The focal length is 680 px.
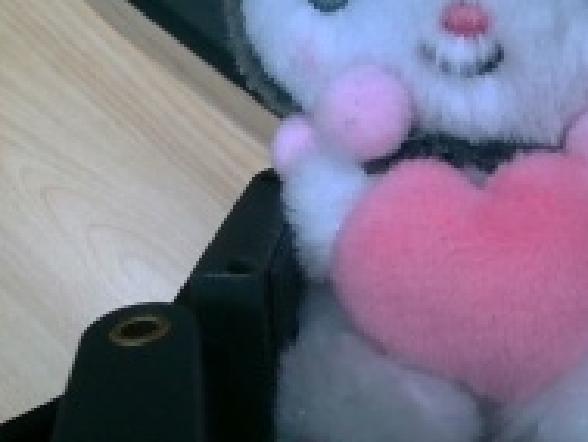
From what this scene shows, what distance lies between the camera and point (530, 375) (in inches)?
2.59

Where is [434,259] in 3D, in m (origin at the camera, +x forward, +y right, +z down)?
(0.066, 0.014, 0.004)

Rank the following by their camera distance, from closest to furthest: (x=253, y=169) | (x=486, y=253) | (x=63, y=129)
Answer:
(x=486, y=253) < (x=253, y=169) < (x=63, y=129)

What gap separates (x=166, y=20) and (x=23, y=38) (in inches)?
2.86

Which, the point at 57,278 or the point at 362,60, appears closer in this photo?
the point at 362,60

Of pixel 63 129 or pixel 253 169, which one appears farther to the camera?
pixel 63 129

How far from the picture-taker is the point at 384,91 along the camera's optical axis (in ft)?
0.224

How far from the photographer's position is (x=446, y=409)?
0.068 meters

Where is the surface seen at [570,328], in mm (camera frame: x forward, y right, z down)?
(64, 27, 11)

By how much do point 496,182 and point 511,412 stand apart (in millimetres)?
24

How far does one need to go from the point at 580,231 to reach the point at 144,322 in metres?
0.046

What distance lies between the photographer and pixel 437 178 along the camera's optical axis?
0.228 ft

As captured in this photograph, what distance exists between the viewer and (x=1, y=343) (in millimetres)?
330

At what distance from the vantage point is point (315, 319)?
0.083 metres

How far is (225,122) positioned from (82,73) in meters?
0.076

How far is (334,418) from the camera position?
0.071 m

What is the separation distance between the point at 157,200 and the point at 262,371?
0.815 ft

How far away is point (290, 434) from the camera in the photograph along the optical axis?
7.6 centimetres

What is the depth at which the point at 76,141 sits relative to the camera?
13.11 inches

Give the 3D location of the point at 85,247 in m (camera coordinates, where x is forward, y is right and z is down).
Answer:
(0.325, -0.091, 0.011)

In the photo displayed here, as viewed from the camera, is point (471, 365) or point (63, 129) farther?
point (63, 129)

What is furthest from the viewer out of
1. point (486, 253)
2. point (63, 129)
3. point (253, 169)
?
point (63, 129)

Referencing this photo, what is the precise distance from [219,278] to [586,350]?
3.9 centimetres
